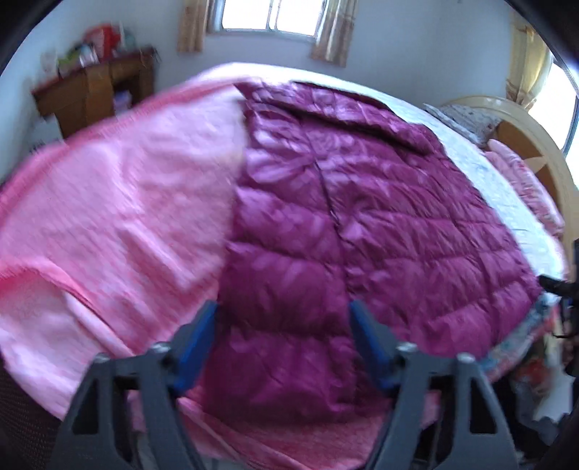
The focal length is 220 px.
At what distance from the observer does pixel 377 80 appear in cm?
157.9

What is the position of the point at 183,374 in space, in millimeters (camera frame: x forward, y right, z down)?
(61, -34, 44)

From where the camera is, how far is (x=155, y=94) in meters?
1.431

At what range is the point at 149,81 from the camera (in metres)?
1.236

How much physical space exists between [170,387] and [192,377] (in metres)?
0.022

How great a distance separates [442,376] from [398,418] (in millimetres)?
26

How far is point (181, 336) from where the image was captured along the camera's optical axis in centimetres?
7.7

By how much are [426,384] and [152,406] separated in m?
0.075

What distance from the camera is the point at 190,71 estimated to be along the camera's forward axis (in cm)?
137.6

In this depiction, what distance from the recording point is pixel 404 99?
5.592 feet

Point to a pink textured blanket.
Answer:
(119, 202)

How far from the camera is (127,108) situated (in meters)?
1.140

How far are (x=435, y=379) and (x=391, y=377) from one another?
16 millimetres

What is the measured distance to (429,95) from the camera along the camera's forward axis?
4.867 feet

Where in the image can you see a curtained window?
(267, 18)

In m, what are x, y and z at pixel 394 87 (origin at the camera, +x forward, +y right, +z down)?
(1.615, 1.142, -1.624)
